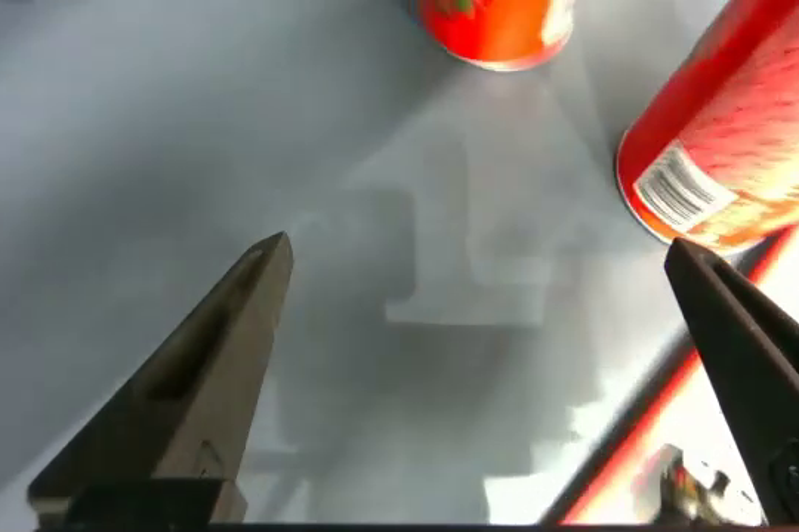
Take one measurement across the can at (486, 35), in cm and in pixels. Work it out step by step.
Actual span ≈ 5.8 cm
Edges: (432, 35), (568, 35)
Span in pixels = 568 − 432 = 136 px
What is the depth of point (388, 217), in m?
0.19
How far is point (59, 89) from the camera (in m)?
0.21
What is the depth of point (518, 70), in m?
0.21
